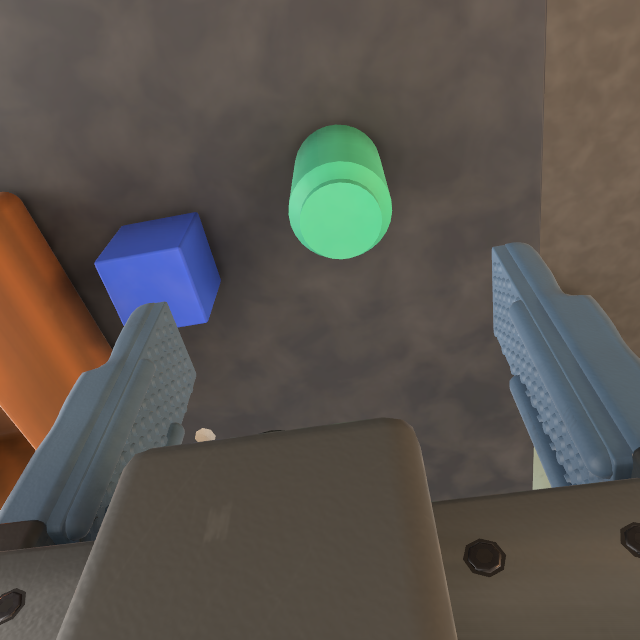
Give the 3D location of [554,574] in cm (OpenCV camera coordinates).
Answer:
(2.6, 2.8, 6.1)

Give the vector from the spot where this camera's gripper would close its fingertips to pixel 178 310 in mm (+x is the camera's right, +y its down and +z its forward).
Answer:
(-101, -5, 218)

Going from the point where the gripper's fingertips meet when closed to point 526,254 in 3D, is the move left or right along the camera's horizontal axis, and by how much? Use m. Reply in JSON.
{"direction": "right", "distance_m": 0.048}

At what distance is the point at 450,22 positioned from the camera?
1.085 feet

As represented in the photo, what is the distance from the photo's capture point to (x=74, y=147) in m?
0.374

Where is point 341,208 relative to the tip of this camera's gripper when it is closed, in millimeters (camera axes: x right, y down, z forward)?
(8, -60, 142)

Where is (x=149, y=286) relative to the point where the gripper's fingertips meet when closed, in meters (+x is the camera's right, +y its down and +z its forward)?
(-0.118, -0.021, 0.208)

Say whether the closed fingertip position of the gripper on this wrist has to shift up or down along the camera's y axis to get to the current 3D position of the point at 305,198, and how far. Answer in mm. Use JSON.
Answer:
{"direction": "up", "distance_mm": 66}

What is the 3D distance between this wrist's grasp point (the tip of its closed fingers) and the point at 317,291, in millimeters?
279

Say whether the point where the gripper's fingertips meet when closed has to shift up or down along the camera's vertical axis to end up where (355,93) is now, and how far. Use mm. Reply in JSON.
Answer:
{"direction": "up", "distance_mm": 145}

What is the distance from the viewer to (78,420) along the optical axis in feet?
0.381

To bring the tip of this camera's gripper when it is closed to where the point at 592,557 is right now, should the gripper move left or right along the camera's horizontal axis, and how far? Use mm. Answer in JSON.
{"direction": "right", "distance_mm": 27}

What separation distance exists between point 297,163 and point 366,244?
0.255 feet

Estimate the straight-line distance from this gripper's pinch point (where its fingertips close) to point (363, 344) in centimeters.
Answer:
31.0

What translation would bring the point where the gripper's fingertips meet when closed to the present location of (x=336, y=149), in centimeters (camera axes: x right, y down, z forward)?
(0.6, -9.8, 16.0)

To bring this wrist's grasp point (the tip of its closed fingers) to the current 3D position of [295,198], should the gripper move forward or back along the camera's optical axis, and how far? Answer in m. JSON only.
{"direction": "forward", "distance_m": 0.151}

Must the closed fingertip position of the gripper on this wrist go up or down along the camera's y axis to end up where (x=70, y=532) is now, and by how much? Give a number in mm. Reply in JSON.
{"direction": "down", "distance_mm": 38}

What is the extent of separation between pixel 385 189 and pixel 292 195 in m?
0.053

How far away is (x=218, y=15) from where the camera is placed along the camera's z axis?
33.0 centimetres

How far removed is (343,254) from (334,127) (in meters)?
0.099
